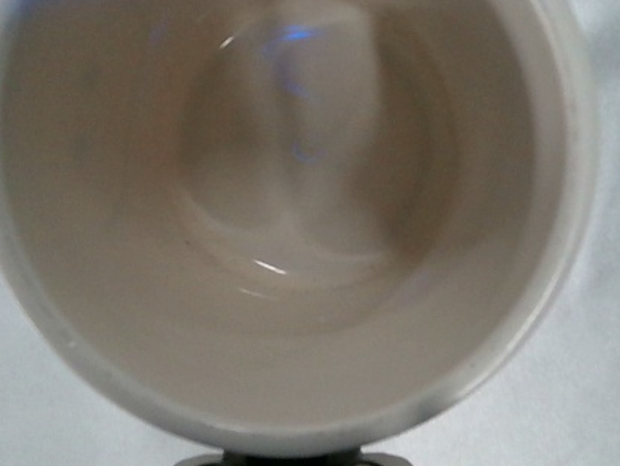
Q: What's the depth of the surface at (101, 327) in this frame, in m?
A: The surface at (101, 327) has a depth from the camera of 0.106m.
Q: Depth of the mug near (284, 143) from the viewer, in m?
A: In camera coordinates, the mug near (284, 143) has a depth of 0.163m.
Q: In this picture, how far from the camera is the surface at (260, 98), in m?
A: The surface at (260, 98) appears at a camera distance of 0.160m.
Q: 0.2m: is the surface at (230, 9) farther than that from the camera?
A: No.
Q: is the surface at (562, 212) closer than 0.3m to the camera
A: Yes.
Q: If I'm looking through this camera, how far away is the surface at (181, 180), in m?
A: The camera is separated from the surface at (181, 180) by 0.160m.
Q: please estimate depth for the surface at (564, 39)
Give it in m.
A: Measured from the camera, the surface at (564, 39) is 0.180m away.
